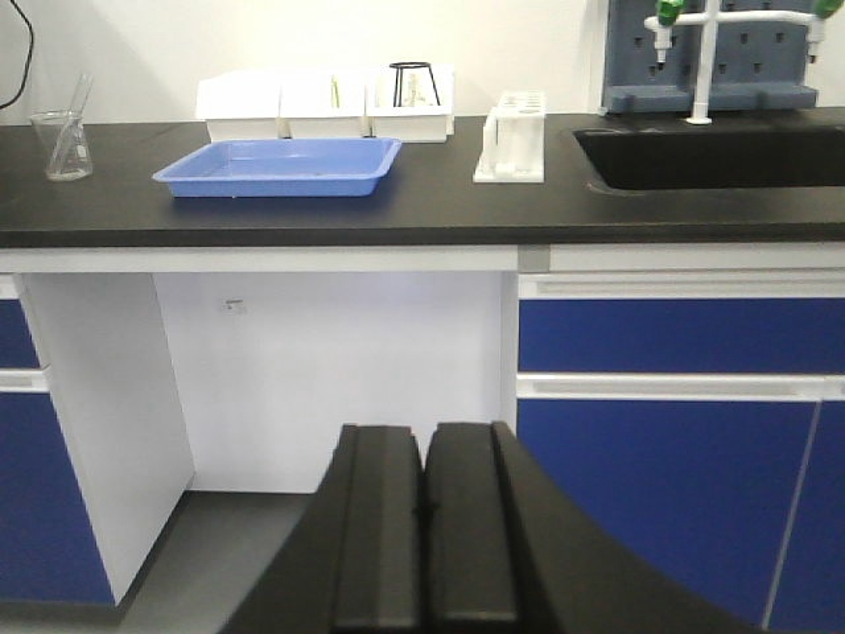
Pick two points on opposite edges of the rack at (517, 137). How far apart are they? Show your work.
Actual size ≈ 9.1 cm
Edge pixels: (483, 137), (543, 137)
Size in the image = 543 - 483 = 60 px
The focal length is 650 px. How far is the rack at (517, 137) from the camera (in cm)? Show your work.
Distance = focal length * actual size / size in the image = 650 * 9.1 / 60 = 98.6 cm
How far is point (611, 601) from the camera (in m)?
0.068
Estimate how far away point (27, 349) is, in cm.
92.0
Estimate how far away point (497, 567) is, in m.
0.081
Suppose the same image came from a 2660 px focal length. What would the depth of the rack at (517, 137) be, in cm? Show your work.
Distance = focal length * actual size / size in the image = 2660 * 9.1 / 60 = 403.4 cm
